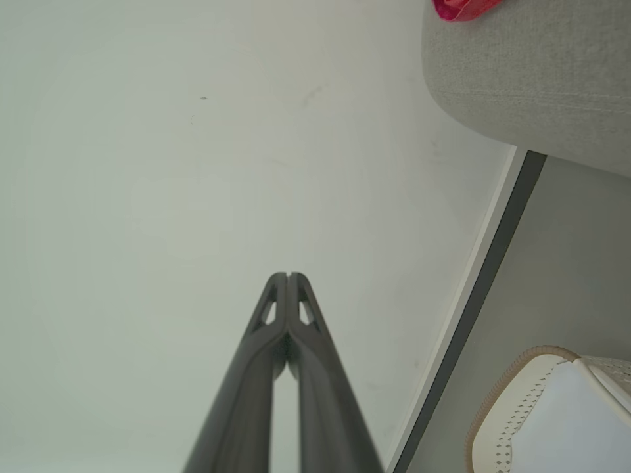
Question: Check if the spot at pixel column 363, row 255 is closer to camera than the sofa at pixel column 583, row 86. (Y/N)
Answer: N

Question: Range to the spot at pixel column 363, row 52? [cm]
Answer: 49.3 cm

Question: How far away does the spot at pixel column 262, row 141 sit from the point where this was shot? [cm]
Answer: 52.1 cm

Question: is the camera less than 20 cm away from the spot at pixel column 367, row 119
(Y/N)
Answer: N

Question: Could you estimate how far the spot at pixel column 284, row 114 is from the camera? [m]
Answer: 0.511 m

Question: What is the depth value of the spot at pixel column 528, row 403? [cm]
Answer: 44.0 cm

